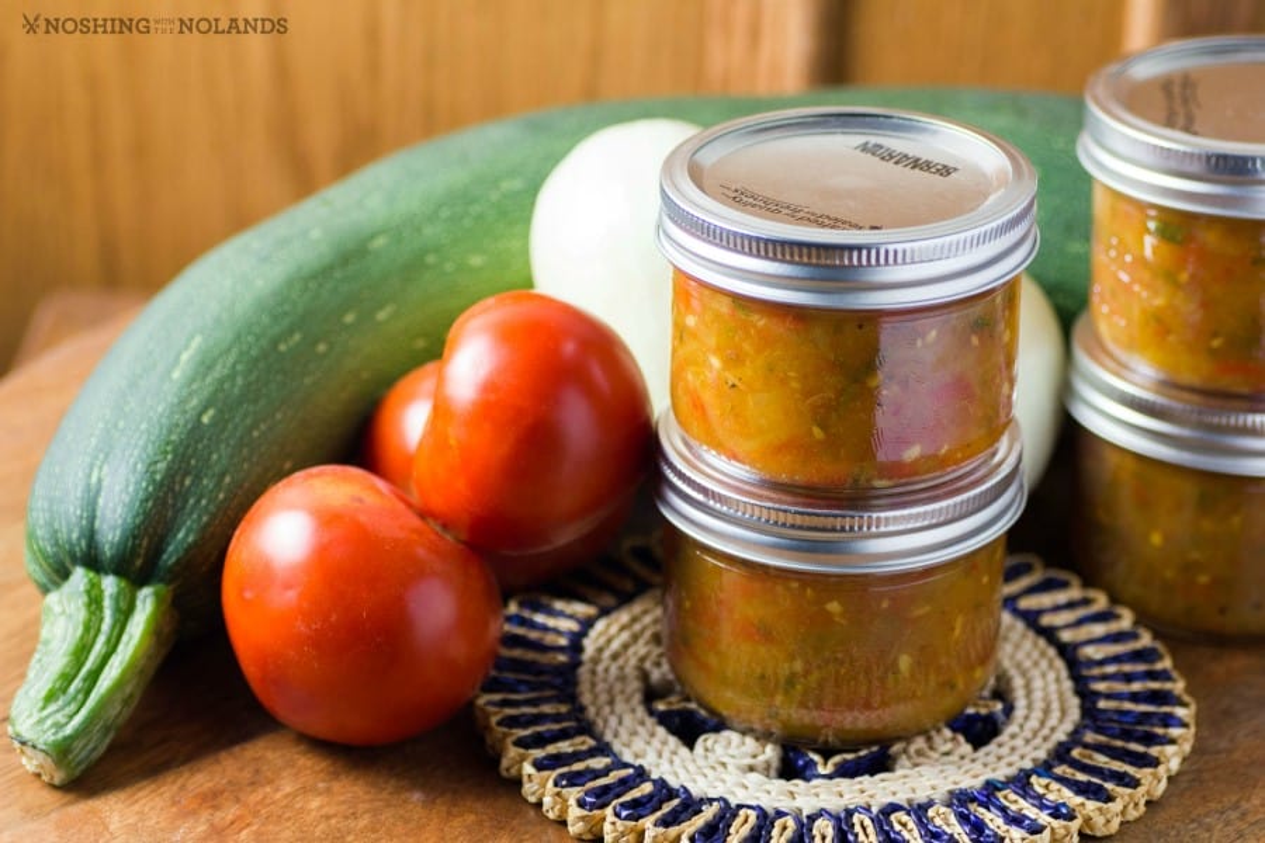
Distance, the stacked mason jar at column 842, row 417 to the white onion at column 613, row 236 (inches)? Use a full sentence.
Measured in 3D, the distance from the stacked mason jar at column 842, row 417 to the white onion at column 613, row 236 is 5.5 inches.
Distance, the glass mason jar at column 845, row 291 to the large green zucchini at column 321, row 375 (inches)? Use a full sentence.
Measured in 3D, the distance from the glass mason jar at column 845, row 291 to the large green zucchini at column 321, row 375 is 6.7 inches.
Distance, the jar metal lid at column 849, row 207 to the red tomato at column 534, row 434 (inches)? Use a full sentence.
Measured in 3D, the distance from the jar metal lid at column 849, row 207 to the red tomato at column 534, row 434 is 3.1 inches.
how big is the stacked mason jar at column 842, row 417 lengthwise
(in inches) Use a full sentence.
The estimate for the length of the stacked mason jar at column 842, row 417 is 4.8 inches.
Does a 1 inch opening suffice to grasp the red tomato at column 534, row 434 across its width? Yes or no?
No.
Which is the more faraway one, the glass mason jar at column 845, row 291 or the large green zucchini at column 321, row 375? Use a full sentence.
Of the pair the glass mason jar at column 845, row 291 and the large green zucchini at column 321, row 375, the one farther out is the large green zucchini.
The glass mason jar at column 845, row 291 — how wide is it in reality (inches)? Use a full sentence.
The true width of the glass mason jar at column 845, row 291 is 2.8 inches.
Not the length, the width: how wide is the stacked mason jar at column 842, row 417 (inches)? Use a full sentence.
Edge to edge, the stacked mason jar at column 842, row 417 spans 2.6 inches.
